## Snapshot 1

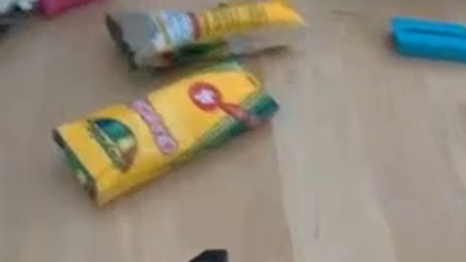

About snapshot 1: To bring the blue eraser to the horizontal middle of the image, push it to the left.
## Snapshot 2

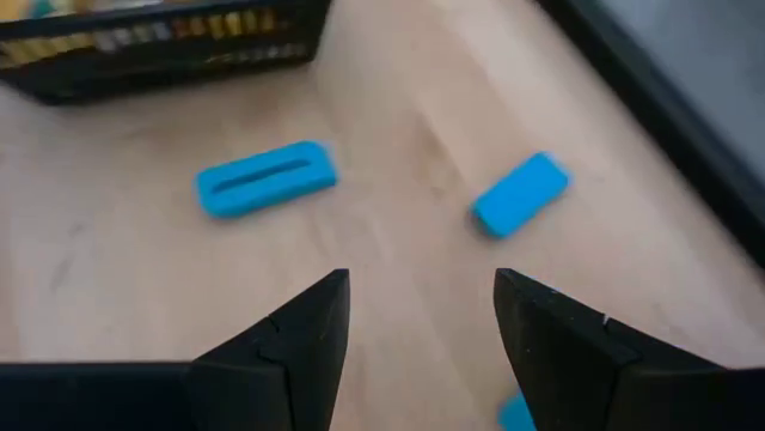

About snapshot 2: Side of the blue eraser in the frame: left.
